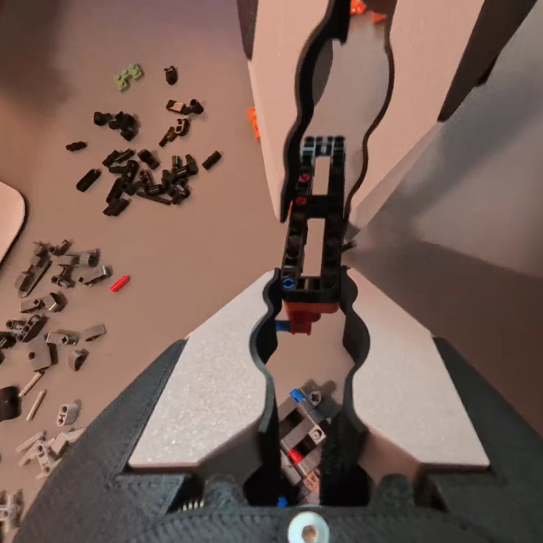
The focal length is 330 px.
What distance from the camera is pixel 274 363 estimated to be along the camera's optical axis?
8.25 inches

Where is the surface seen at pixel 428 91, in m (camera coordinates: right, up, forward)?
(0.054, 0.059, 0.112)

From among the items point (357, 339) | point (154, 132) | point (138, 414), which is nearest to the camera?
point (138, 414)

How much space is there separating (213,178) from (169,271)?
7.8 centimetres

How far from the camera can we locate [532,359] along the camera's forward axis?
0.159 m

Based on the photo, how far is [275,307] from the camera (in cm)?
12.7

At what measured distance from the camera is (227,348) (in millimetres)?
90

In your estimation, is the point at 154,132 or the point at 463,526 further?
the point at 154,132

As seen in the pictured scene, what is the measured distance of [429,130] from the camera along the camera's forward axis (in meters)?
0.117

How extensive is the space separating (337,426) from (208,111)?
25.6cm

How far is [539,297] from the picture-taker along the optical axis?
16.6 cm

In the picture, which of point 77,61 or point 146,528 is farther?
point 77,61

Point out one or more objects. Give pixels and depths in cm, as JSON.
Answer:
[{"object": "lone red pin", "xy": [119, 283], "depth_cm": 26.5}, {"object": "red block", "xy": [307, 315], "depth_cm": 13.5}, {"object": "grey tabletop", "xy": [190, 41], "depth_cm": 31.4}]

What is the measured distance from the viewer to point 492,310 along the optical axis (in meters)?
0.173

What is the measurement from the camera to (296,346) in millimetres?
207

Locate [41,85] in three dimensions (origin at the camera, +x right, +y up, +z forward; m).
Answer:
(-0.215, 0.173, 0.368)

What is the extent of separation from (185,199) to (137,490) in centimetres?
23.5

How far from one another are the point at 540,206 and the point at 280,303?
0.555 feet
